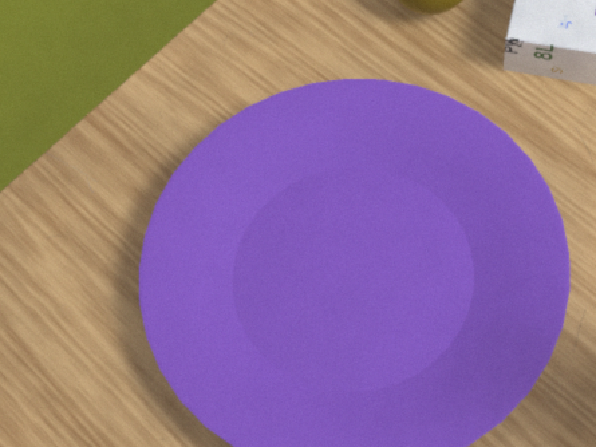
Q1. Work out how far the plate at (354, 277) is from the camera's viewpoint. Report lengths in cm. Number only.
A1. 71.1

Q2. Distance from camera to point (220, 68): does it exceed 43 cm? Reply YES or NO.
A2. YES

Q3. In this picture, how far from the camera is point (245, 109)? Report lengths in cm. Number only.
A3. 74.7

